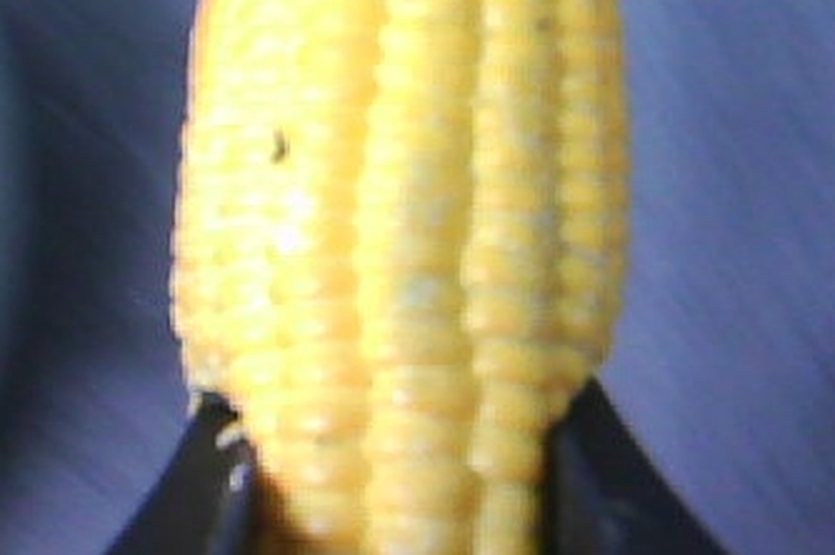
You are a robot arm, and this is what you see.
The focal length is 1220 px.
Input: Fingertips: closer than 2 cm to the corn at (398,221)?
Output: No.
